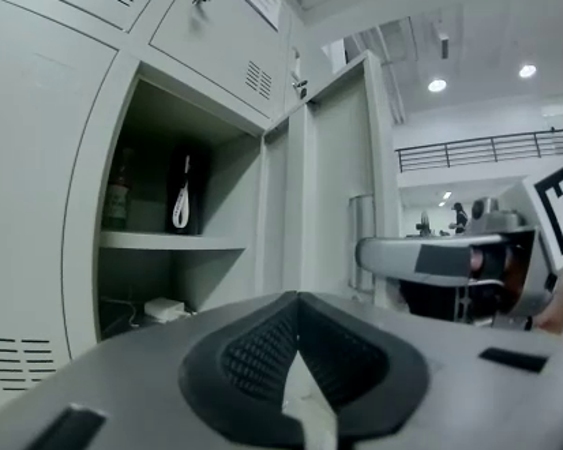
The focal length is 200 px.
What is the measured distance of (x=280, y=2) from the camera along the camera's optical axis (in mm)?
379

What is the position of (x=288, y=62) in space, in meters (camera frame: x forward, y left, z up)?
(0.420, -0.012, 0.408)

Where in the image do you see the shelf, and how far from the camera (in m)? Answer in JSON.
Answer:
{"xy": [169, 240], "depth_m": 0.287}

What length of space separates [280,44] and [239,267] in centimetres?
53.8

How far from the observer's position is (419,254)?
0.406 feet

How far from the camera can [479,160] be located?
3.923 m

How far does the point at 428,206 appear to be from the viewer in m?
5.419

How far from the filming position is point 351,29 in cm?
104.7

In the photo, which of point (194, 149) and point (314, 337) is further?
point (194, 149)

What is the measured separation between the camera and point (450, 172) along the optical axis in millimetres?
4461

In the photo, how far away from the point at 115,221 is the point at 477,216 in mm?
650

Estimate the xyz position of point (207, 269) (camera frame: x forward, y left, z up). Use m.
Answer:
(0.492, 0.177, -0.110)

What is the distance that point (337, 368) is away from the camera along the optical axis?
3.37 inches

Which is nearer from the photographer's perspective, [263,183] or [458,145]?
[263,183]

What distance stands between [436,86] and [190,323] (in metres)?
6.542

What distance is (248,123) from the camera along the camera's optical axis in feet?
1.122

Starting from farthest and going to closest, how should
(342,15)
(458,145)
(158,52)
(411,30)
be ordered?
(458,145)
(411,30)
(342,15)
(158,52)

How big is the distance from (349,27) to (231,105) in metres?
1.544
